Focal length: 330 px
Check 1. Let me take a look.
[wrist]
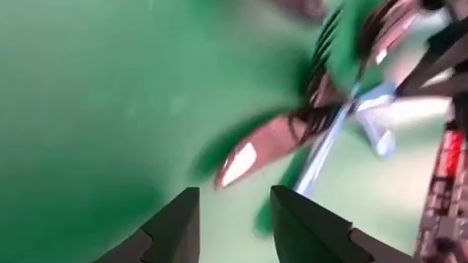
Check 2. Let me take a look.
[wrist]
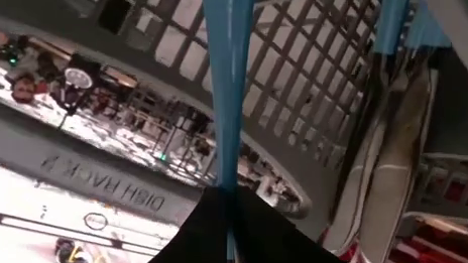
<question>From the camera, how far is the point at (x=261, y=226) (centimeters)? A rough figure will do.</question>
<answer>8 cm</answer>
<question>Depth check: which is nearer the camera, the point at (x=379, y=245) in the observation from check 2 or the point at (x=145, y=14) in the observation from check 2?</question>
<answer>The point at (x=145, y=14) in the observation from check 2</answer>
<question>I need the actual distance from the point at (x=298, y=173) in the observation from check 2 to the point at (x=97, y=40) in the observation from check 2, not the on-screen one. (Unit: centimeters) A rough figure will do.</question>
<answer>12 cm</answer>
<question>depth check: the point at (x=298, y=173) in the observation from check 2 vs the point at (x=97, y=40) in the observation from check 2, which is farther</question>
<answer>The point at (x=298, y=173) in the observation from check 2</answer>
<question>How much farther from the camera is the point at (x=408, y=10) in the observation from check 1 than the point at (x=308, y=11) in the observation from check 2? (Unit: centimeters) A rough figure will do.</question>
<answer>13 cm</answer>
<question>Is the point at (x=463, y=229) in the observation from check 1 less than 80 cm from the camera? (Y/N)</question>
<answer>N</answer>
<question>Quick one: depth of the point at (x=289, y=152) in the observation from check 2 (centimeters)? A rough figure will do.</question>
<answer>17 cm</answer>
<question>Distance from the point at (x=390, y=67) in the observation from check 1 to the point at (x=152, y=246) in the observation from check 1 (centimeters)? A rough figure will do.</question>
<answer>26 cm</answer>
